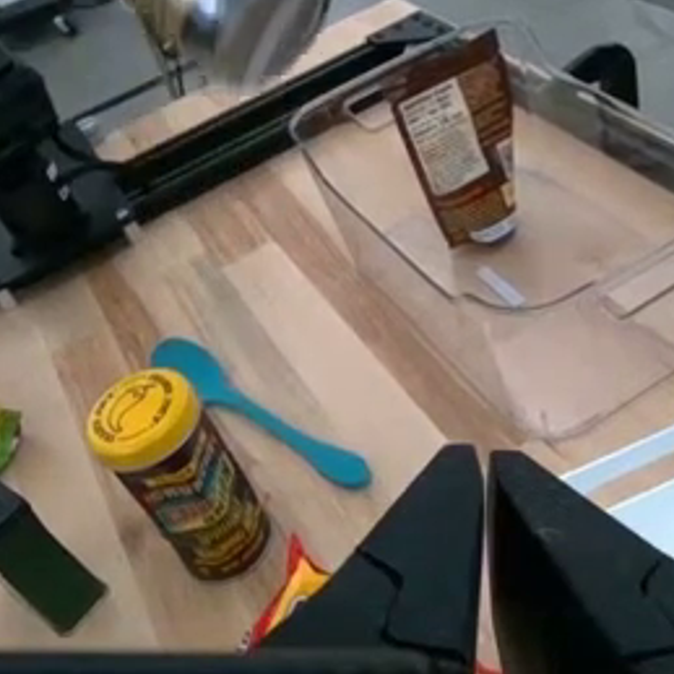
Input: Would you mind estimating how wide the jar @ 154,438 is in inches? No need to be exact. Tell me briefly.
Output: Width-wise, the jar @ 154,438 comes in at 2 in.
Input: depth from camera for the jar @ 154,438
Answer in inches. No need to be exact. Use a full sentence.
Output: The photo places the jar @ 154,438 at a depth of 14 in.
